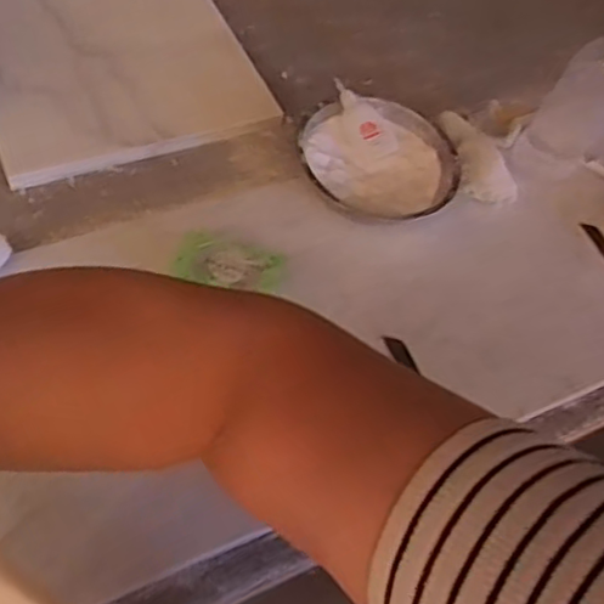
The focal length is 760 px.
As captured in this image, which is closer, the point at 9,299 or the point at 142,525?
the point at 9,299

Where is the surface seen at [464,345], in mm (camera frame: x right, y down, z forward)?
(149, 38, 745)

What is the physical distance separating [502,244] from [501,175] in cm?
8.2

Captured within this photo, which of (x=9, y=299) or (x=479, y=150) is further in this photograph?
(x=479, y=150)

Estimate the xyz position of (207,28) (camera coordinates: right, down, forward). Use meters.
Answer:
(-0.111, -0.323, 0.865)

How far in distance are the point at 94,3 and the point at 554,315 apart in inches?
24.10

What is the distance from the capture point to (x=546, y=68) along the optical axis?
1.288 m

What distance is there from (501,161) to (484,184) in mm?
40

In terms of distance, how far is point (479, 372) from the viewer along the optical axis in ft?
2.422

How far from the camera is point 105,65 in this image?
0.792 meters

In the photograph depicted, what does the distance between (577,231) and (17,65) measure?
630 millimetres

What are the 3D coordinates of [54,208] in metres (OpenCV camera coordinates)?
(-0.242, -0.090, 0.717)

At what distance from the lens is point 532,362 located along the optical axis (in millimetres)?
761

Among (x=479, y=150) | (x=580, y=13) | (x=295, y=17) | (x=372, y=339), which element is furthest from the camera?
(x=580, y=13)

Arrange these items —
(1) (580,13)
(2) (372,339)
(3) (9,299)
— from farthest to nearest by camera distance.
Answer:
(1) (580,13), (2) (372,339), (3) (9,299)

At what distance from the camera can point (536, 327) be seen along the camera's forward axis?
2.551 feet

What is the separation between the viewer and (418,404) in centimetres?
29.4

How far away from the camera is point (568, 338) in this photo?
2.564 ft

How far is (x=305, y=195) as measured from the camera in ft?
2.514

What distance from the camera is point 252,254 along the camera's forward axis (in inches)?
27.23

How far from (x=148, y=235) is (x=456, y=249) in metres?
0.299

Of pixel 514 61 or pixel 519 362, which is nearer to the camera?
pixel 519 362

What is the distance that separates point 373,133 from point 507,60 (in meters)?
0.628
